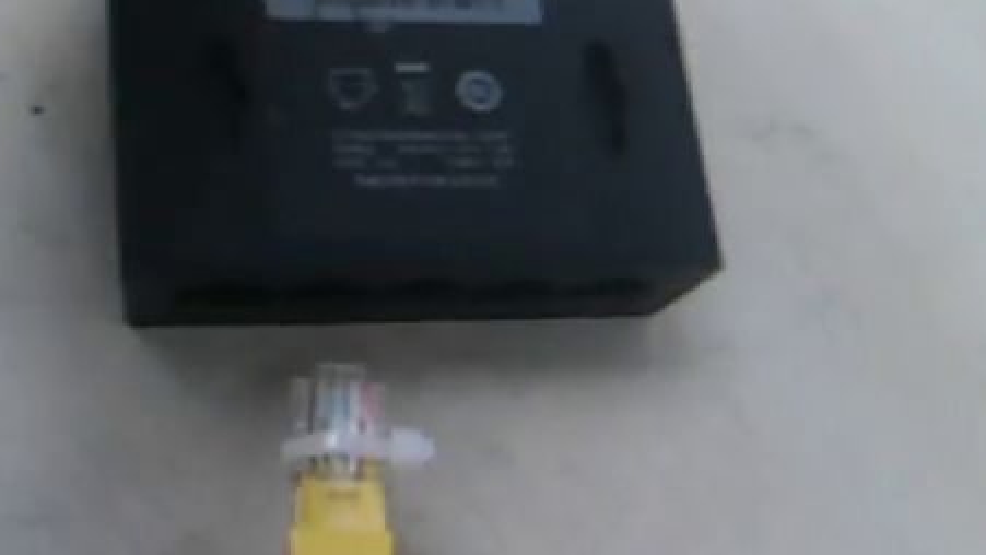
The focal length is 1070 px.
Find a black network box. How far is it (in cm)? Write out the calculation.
Pixel: (381, 123)
Edge pixels: (115, 120), (692, 109)
Size in the image = √((692 − 115)² + (120 − 109)²) = 577 px
Actual size ≈ 8.0 cm
Distance = focal length × actual size ÷ size in the image = 1070 × 8.0 ÷ 577 = 14.8 cm
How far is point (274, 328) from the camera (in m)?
0.16
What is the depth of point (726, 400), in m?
0.17
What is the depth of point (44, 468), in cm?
14.8
